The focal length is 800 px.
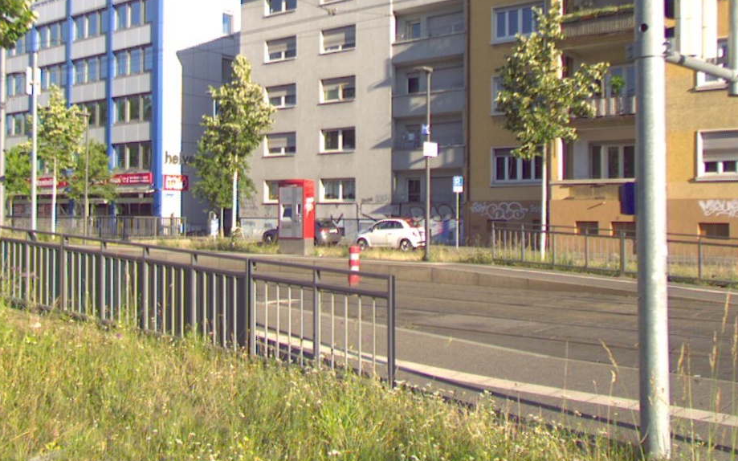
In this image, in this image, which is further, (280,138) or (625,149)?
(280,138)

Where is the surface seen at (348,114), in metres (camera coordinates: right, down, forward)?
(-1.22, -6.19, 44.11)

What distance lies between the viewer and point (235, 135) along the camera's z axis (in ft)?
82.7

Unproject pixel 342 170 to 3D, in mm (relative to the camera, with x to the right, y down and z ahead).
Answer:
(-1520, -3236, 44405)

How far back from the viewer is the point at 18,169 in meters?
55.5

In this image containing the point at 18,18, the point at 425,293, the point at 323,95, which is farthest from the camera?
the point at 323,95

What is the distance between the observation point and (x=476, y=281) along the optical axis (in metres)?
16.0

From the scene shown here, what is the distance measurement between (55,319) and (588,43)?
2997 cm

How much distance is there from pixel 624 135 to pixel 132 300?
3191 cm

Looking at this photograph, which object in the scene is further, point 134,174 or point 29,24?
point 134,174

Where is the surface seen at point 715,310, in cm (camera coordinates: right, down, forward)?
(507, 113, 1296)

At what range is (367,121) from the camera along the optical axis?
4347 centimetres

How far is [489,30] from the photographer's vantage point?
39614mm

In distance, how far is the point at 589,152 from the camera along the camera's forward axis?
1464 inches

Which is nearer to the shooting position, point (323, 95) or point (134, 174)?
point (323, 95)

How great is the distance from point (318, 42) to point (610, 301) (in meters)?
33.9

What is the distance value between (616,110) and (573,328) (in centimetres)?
2555

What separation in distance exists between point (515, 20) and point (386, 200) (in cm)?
1078

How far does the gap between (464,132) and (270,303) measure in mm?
34386

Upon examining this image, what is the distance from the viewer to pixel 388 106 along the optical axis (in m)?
42.7

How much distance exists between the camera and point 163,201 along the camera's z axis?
175 feet

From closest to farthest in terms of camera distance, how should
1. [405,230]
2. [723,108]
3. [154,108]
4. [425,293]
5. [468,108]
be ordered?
[425,293], [723,108], [405,230], [468,108], [154,108]

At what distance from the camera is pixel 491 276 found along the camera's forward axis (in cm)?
1580
